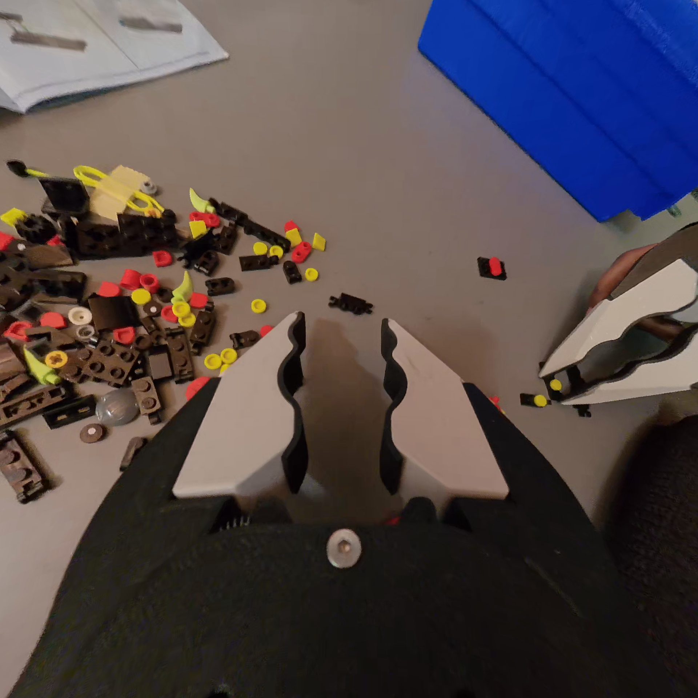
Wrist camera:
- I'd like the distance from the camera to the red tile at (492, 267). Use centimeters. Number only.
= 22.9
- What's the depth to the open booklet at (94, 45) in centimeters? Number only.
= 17.7
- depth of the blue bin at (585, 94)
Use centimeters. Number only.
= 24.8
